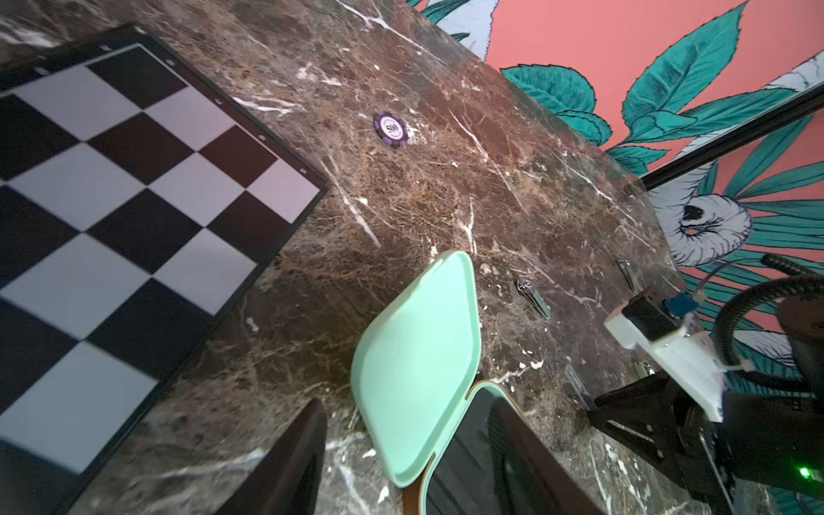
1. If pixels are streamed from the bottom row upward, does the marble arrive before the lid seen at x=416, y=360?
no
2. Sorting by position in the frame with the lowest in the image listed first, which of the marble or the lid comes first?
the lid
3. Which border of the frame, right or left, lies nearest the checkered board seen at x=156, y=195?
left
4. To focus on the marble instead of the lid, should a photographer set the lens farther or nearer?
farther
